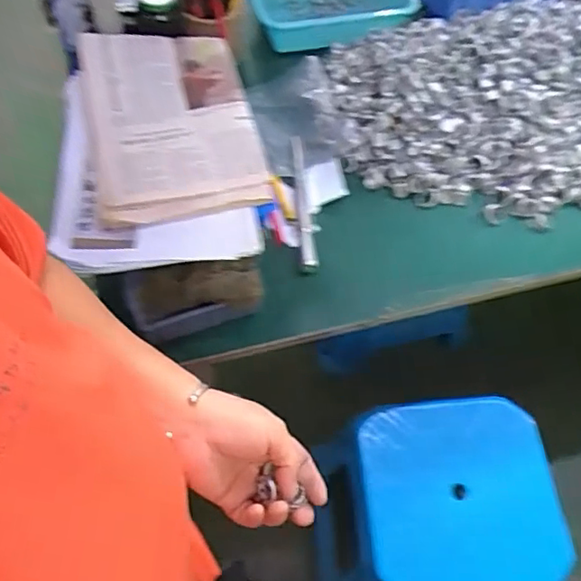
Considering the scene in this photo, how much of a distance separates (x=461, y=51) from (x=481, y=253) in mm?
335

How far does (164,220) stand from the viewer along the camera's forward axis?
691mm

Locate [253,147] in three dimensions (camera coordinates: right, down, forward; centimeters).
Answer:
(-5.0, -18.9, 75.7)

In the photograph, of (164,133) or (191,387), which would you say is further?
(164,133)

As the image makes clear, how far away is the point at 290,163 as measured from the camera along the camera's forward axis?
89.1 centimetres

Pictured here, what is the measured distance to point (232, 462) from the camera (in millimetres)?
417

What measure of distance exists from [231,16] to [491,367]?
1233 millimetres

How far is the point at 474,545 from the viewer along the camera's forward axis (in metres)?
0.829

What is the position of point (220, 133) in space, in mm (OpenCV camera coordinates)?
(-94, -211, 766)

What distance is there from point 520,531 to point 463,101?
0.642m

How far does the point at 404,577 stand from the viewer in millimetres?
808

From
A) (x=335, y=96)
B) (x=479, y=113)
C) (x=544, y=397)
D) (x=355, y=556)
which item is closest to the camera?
(x=479, y=113)

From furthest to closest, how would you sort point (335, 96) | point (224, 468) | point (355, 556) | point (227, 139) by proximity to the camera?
point (355, 556) > point (335, 96) > point (227, 139) > point (224, 468)

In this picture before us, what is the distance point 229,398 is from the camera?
427mm

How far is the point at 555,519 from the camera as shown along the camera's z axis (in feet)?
2.742

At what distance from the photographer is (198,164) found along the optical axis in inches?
29.20

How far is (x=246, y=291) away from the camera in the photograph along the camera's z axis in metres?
0.672

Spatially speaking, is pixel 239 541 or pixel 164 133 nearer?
pixel 164 133

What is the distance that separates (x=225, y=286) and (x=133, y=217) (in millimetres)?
142

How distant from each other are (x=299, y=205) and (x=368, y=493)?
0.451 metres

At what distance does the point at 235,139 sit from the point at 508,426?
603 mm

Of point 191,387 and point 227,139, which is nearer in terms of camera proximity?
point 191,387

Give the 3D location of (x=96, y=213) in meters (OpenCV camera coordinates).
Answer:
(-0.233, -0.092, 0.684)
